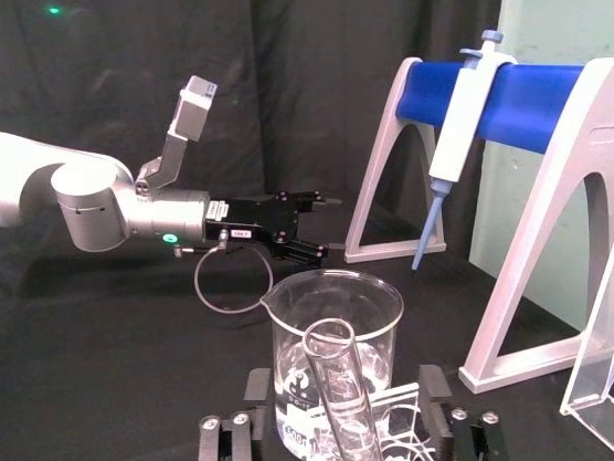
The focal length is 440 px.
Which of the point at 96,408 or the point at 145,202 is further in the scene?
the point at 145,202

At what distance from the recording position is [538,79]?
1.182 ft

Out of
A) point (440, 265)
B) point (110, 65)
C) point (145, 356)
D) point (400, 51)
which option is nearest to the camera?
point (145, 356)

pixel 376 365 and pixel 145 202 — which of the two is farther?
pixel 145 202

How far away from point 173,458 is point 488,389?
272 mm

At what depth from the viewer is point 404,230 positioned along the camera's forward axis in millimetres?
747

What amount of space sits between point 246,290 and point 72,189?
0.746ft

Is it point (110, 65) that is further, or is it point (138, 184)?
point (110, 65)

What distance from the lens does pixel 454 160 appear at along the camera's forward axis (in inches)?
16.39

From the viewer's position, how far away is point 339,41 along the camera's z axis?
2.828 feet

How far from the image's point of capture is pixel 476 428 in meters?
0.133

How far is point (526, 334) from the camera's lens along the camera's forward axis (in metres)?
0.470

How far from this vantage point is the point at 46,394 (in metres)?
0.380

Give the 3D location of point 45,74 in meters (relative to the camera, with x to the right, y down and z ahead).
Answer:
(-0.442, -0.264, 0.744)

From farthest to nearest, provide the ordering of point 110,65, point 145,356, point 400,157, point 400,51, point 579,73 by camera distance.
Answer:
point 400,157 > point 400,51 > point 110,65 > point 145,356 > point 579,73

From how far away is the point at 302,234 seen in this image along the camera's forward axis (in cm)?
73.2

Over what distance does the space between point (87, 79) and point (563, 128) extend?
74.5 centimetres

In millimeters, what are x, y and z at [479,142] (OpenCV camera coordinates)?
(365, -186, 917)

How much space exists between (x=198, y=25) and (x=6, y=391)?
2.104 ft

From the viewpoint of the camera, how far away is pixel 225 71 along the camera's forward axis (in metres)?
0.813

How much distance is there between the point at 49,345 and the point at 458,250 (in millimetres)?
866

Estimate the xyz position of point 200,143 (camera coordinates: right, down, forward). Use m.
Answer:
(-0.207, -0.169, 0.853)

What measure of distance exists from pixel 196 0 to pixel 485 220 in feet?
2.463
